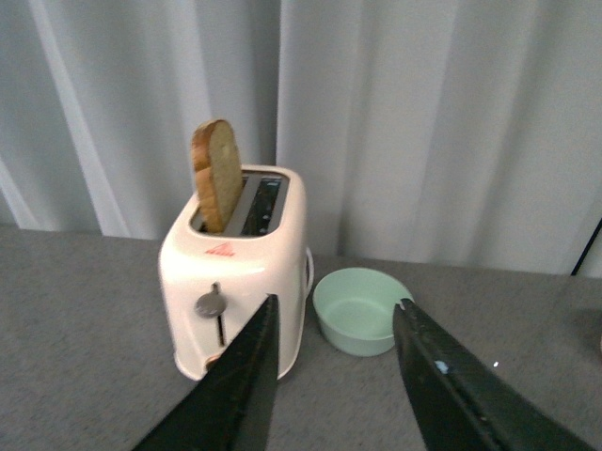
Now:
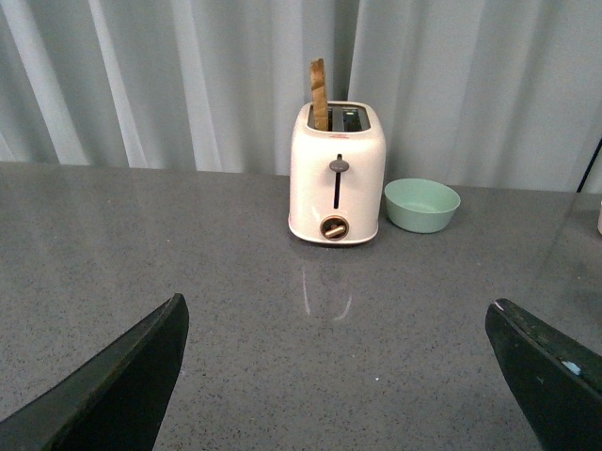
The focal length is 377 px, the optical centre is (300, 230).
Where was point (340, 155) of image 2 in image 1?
[216, 285]
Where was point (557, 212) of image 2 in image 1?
[547, 313]
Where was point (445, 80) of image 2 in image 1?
[402, 140]
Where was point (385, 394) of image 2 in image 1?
out of view
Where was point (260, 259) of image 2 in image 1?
[122, 408]
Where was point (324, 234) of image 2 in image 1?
hidden
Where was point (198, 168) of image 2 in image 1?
[104, 232]
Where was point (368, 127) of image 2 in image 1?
[277, 224]
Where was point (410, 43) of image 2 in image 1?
[355, 92]
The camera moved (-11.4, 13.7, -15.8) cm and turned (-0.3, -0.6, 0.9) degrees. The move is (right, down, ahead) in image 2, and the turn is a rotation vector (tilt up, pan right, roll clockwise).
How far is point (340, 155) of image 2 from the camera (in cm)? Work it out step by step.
In image 1: (216, 285)
Lens distortion: small
Corrected for the turn = (216, 285) rotated by (0.3, 0.6, -0.9) degrees = (221, 284)
Parallax in y = 284 - 155 = 129 px
Pixels from centre = 284 - 230 = 54 px
Depth = (focal length · move down - pixels from centre · move ahead) / parallax = (377 · 13.7 - 54 · (-15.8)) / 129 = (5164.9 - (-853.2)) / 129 = 6018.1 / 129 = 46.7 cm
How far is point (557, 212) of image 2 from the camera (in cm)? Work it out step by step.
In image 1: (547, 313)
Lens distortion: small
Corrected for the turn = (547, 313) rotated by (0.3, 0.6, -0.9) degrees = (554, 308)
Parallax in y = 308 - 212 = 96 px
Pixels from centre = 308 - 230 = 78 px
Depth = (focal length · move down - pixels from centre · move ahead) / parallax = (377 · 13.7 - 78 · (-15.8)) / 96 = (5164.9 - (-1232.4)) / 96 = 6397.3 / 96 = 66.6 cm
